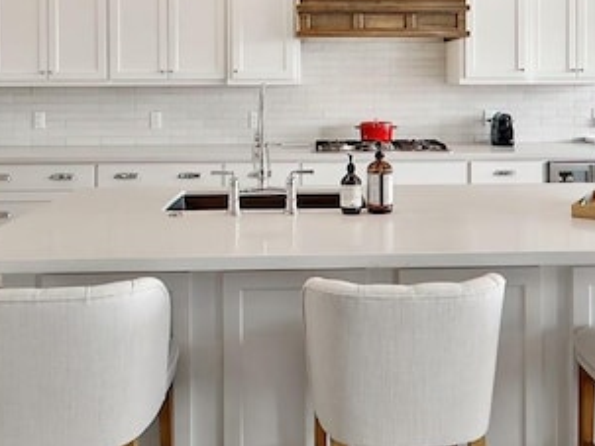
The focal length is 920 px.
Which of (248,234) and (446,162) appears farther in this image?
(446,162)

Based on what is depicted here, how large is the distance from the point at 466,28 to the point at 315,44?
3.39 feet

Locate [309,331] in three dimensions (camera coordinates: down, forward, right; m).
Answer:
(0.25, 2.12, 0.03)

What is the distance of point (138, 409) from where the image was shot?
6.83 feet

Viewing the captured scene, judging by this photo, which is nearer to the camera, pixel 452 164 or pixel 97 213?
pixel 97 213

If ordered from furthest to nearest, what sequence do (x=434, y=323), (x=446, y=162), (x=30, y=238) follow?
(x=446, y=162) > (x=30, y=238) > (x=434, y=323)

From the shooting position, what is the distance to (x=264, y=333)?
266 cm

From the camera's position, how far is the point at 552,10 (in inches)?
229

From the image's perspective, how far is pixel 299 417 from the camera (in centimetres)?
268

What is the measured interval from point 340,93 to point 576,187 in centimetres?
274

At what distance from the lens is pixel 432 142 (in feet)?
19.6

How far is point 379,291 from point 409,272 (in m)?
0.73

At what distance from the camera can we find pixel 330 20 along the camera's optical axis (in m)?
5.69

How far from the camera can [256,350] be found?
8.73 ft

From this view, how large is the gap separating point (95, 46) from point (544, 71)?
2.87m

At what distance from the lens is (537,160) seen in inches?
219

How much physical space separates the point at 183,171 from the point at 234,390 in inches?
120

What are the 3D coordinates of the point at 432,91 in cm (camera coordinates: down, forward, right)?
(-90, 623, 92)

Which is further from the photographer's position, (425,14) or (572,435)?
(425,14)

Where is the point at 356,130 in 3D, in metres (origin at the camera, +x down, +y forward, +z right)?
(-0.63, 6.24, 0.40)

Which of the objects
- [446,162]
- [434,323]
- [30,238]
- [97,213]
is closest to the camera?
[434,323]

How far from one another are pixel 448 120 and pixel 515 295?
372cm

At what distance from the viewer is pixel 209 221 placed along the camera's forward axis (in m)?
2.85
